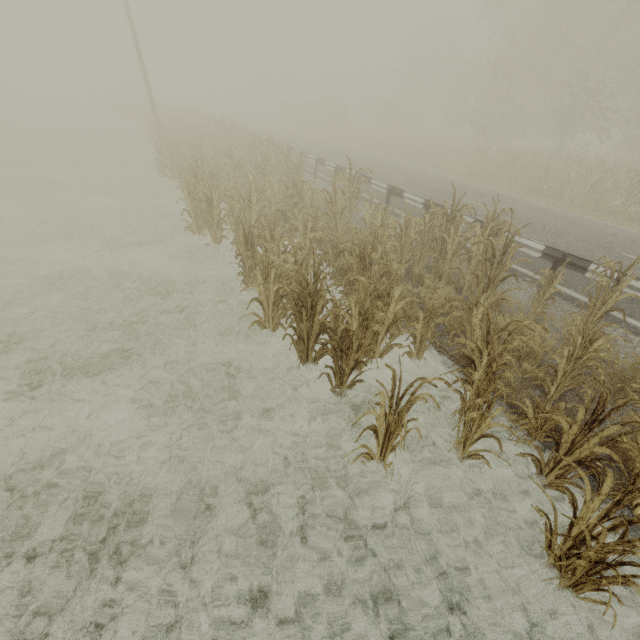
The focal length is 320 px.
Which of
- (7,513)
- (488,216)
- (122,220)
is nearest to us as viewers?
(7,513)

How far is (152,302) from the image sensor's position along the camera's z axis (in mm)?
7125

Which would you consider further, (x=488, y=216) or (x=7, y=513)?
(x=488, y=216)

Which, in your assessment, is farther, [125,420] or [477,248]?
[477,248]

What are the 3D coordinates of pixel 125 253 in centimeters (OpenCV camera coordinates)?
(-552, -189, 909)

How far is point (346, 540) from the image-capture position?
11.5 ft

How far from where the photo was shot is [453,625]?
2.97 m

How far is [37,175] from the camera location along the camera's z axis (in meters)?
15.5

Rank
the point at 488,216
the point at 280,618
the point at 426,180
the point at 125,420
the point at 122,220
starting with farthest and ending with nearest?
the point at 426,180 → the point at 122,220 → the point at 488,216 → the point at 125,420 → the point at 280,618

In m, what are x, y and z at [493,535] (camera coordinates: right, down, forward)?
(1.95, 2.42, 3.59)

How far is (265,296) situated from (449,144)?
3332 cm

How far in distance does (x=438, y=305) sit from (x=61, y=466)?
6.28 metres

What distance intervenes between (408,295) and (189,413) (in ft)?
15.7

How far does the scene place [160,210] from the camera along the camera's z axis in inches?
482

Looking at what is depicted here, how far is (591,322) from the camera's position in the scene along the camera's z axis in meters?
5.30

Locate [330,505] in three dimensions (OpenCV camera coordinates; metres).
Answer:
(0.12, 2.20, 3.79)

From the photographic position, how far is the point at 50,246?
9.24m

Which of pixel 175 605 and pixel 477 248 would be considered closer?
pixel 175 605

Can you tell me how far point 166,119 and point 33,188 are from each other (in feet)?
41.4

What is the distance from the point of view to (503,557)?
3422 mm

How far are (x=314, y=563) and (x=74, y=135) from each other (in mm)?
34798
